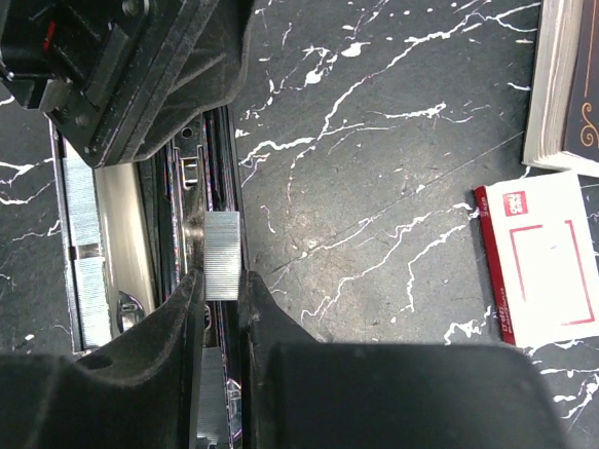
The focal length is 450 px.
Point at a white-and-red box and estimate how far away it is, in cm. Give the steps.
Pixel: (531, 208)
Opposite edges: (525, 178), (558, 342)
Size in the image = sqrt((558 - 525)^2 + (342 - 178)^2) = 167 px
Actual size: about 6.8 cm
Depth = focal length * actual size / size in the image = 450 * 6.8 / 167 = 18.3 cm
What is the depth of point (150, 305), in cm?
19.5
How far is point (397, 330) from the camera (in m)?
0.193
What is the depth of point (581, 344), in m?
0.190
